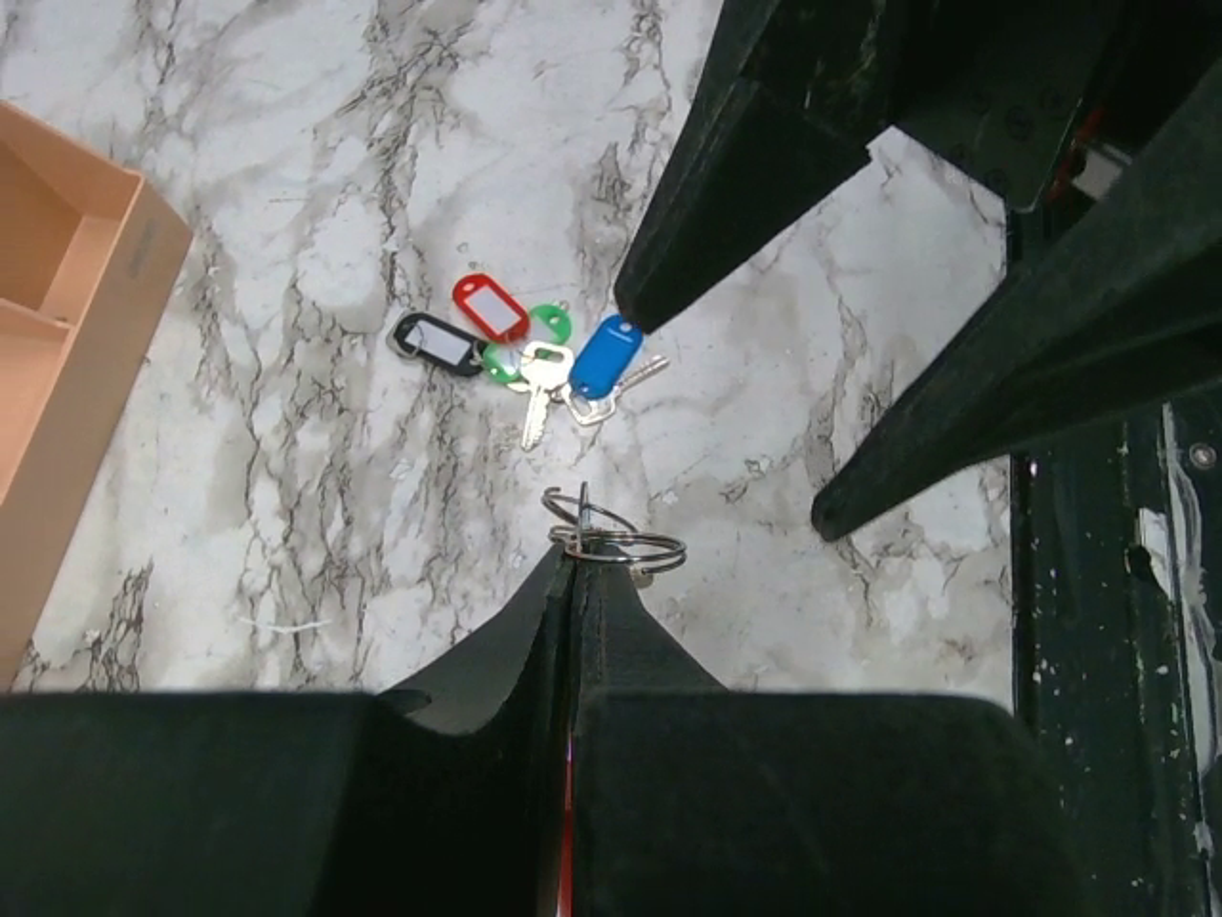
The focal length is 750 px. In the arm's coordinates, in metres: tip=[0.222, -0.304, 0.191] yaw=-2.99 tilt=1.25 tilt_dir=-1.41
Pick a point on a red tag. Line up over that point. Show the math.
Red tag: at (489, 306)
Spot straight below the gripper: (611, 668)
Error right in the picture ≈ -0.058 m
Error up in the picture ≈ 0.170 m
Picture right, in the arm's axes = (cos(yaw), sin(yaw)) = (cos(-2.99), sin(-2.99)) = (-0.989, -0.151)
Picture up, in the arm's axes = (-sin(yaw), cos(yaw)) = (0.151, -0.989)
Move = error right · picture right + error up · picture up = -0.058 · (-0.989, -0.151) + 0.170 · (0.151, -0.989) = (0.083, -0.159) m
Goal = tip + move = (0.222, -0.304) + (0.083, -0.159) = (0.305, -0.463) m
Distance to move = √(0.083² + (-0.159)²) = 0.179 m
Lined up already (within 0.02 m)? 0.179 ≥ 0.02, so no
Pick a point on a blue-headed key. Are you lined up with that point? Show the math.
Blue-headed key: at (608, 352)
Spot straight below the gripper: (611, 668)
Error right in the picture ≈ -0.001 m
Error up in the picture ≈ 0.145 m
Picture right, in the arm's axes = (cos(yaw), sin(yaw)) = (cos(-2.99), sin(-2.99)) = (-0.989, -0.151)
Picture up, in the arm's axes = (-sin(yaw), cos(yaw)) = (0.151, -0.989)
Move = error right · picture right + error up · picture up = -0.001 · (-0.989, -0.151) + 0.145 · (0.151, -0.989) = (0.023, -0.143) m
Goal = tip + move = (0.222, -0.304) + (0.023, -0.143) = (0.245, -0.447) m
Distance to move = √(0.023² + (-0.143)²) = 0.145 m
Lined up (within 0.02 m)? 0.145 ≥ 0.02, so no
